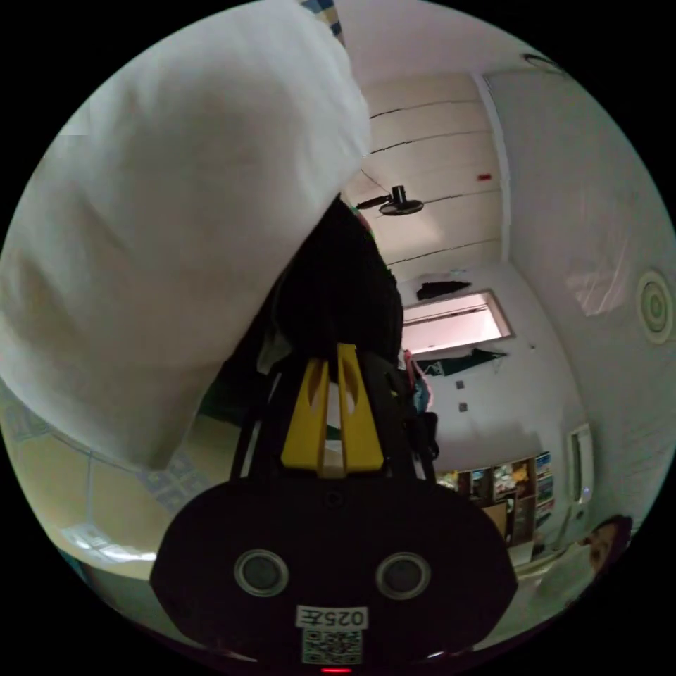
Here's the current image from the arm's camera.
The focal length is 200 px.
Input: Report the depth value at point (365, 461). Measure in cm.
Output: In camera coordinates, point (365, 461) has a depth of 5.9 centimeters.
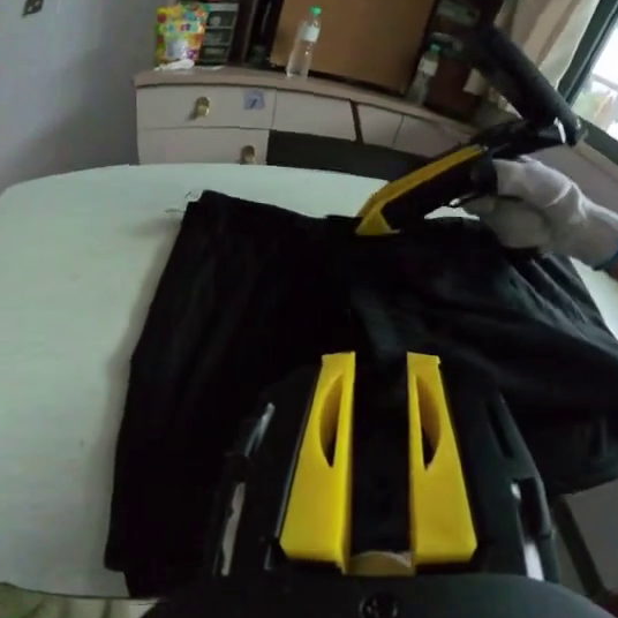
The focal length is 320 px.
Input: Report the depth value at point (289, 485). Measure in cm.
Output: In camera coordinates, point (289, 485) has a depth of 7.0 centimeters.
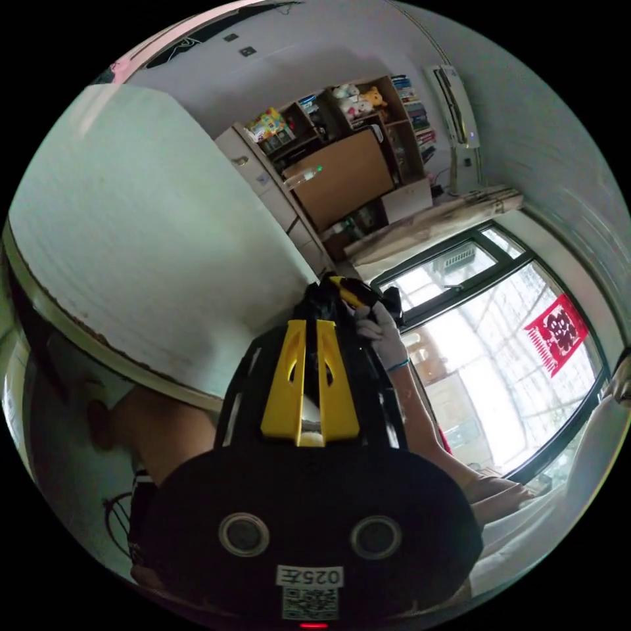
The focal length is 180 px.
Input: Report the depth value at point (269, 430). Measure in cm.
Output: In camera coordinates, point (269, 430) has a depth of 6.0 centimeters.
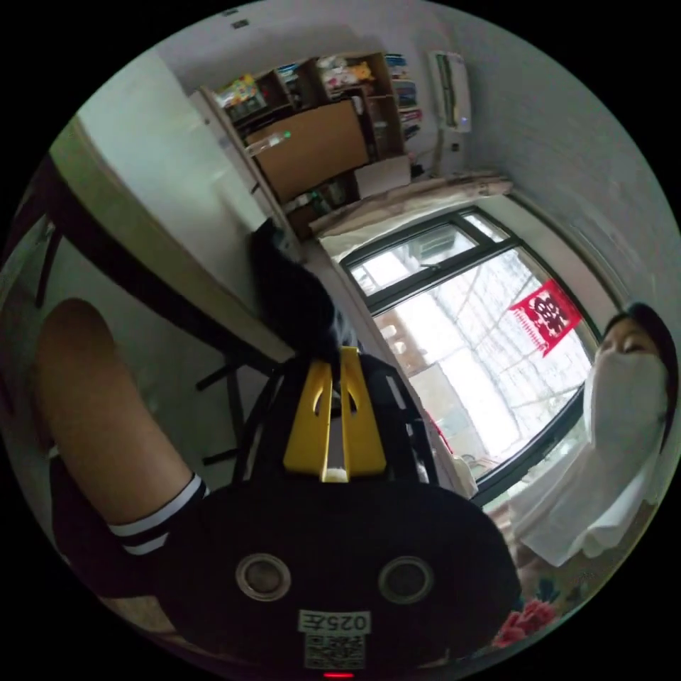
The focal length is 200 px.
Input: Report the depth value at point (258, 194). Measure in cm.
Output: In camera coordinates, point (258, 194) has a depth of 92.1 centimeters.
